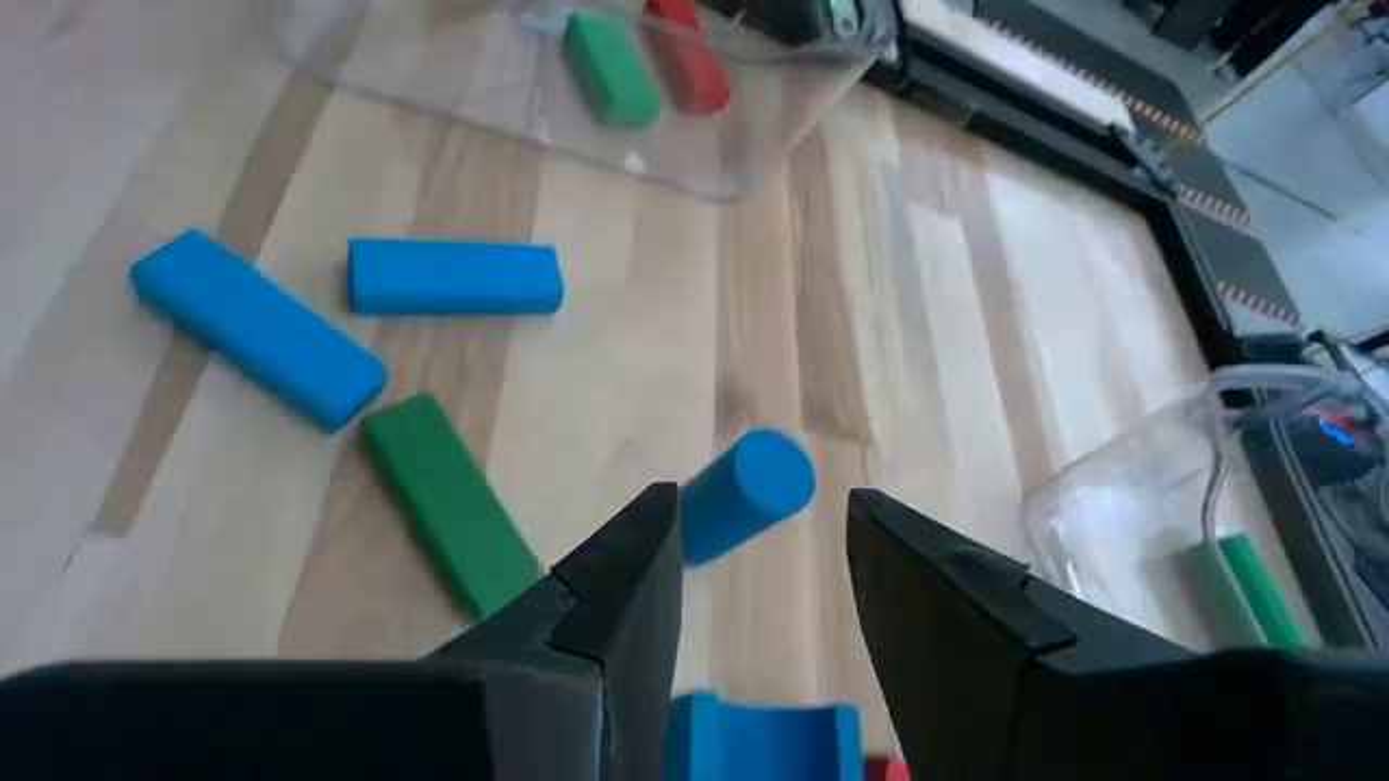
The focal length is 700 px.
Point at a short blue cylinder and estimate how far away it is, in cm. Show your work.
Position in the image: (743, 493)
Endpoints: (717, 458), (761, 533)
Size in pixels = sqrt((761 - 717)**2 + (533 - 458)**2) = 87 px
Real size ~ 2.7 cm
Depth = focal length * real size / size in pixels = 700 * 2.7 / 87 = 21.7 cm
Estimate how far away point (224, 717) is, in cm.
3.5
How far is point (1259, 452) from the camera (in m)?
0.471
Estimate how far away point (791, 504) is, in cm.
21.5
